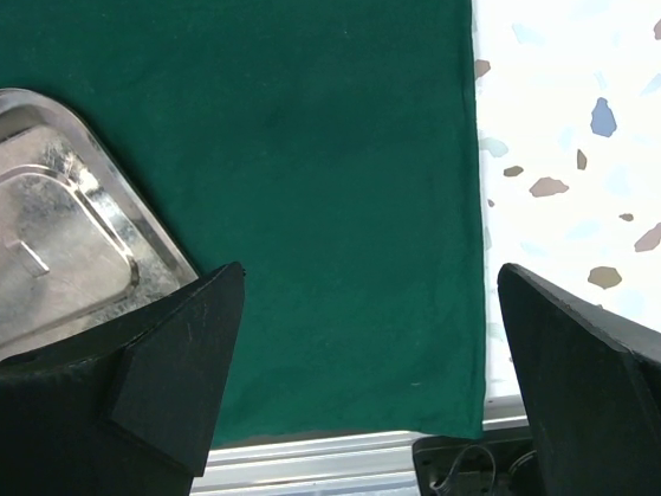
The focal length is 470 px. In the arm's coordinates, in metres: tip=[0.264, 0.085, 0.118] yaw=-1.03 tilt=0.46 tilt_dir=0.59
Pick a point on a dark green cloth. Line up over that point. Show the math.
Dark green cloth: at (272, 76)
Going straight down, the gripper lands at: (377, 169)
Offset right in the picture ≈ -0.051 m
Offset up in the picture ≈ 0.049 m
Picture right, in the arm's axes = (cos(yaw), sin(yaw)) = (cos(-1.03), sin(-1.03)) = (0.515, -0.857)
Picture up, in the arm's axes = (-sin(yaw), cos(yaw)) = (0.857, 0.515)
Move = offset right · picture right + offset up · picture up = -0.051 · (0.515, -0.857) + 0.049 · (0.857, 0.515) = (0.016, 0.069) m
Target = tip + move = (0.264, 0.085) + (0.016, 0.069) = (0.280, 0.154) m
Distance to move = √(0.016² + 0.069²) = 0.071 m
Lined up already (within 0.02 m)? 0.071 ≥ 0.02, so no
